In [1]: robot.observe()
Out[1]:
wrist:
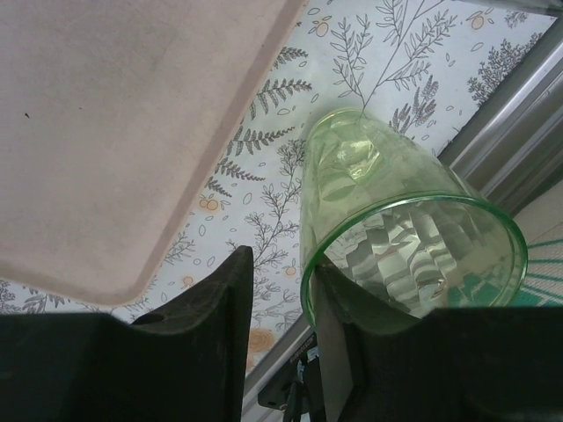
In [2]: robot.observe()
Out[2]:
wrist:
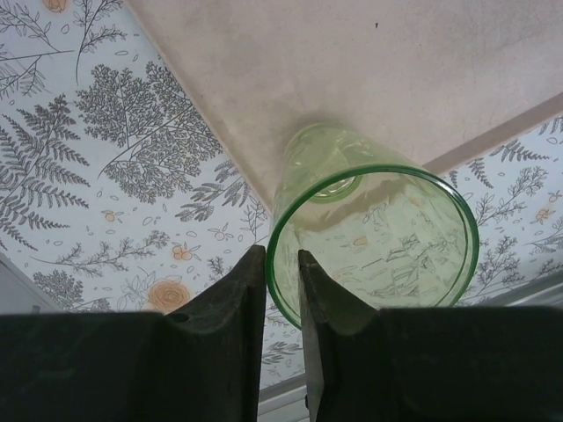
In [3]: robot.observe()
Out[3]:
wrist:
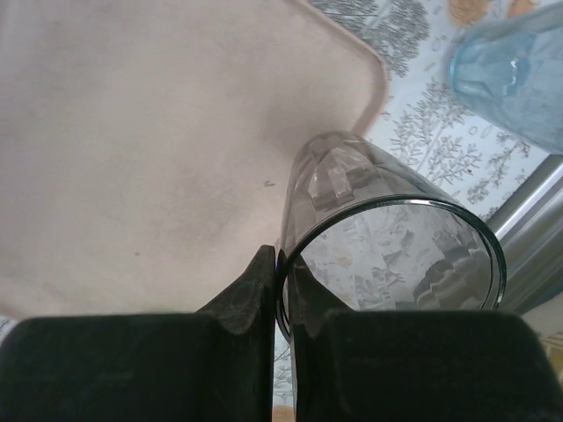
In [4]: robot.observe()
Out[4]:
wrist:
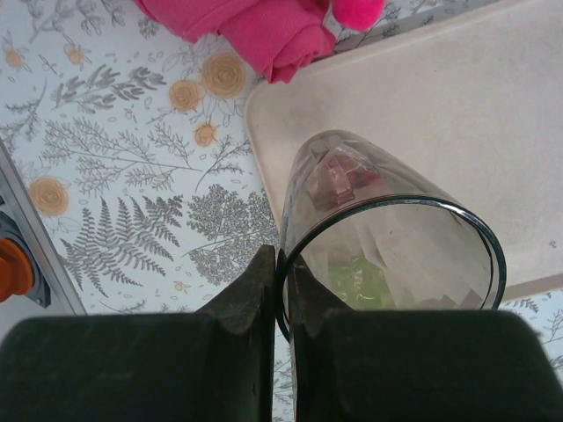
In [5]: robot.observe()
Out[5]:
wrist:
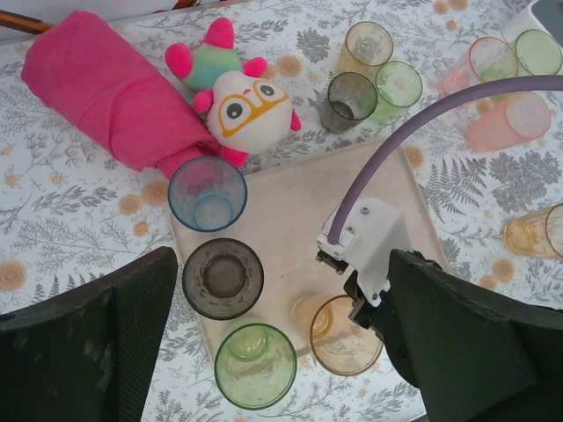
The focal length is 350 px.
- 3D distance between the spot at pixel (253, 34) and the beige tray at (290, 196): 11.0 inches
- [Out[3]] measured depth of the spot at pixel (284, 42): 9.7 inches
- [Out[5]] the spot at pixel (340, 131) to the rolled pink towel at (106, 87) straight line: 13.0 inches
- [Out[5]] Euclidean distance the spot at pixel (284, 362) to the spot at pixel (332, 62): 18.4 inches
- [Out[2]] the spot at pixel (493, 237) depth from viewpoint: 11.3 inches
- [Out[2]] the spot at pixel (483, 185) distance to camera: 10.6 inches
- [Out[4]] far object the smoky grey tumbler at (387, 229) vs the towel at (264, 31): The towel
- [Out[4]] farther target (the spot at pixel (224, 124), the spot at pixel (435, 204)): The spot at pixel (224, 124)
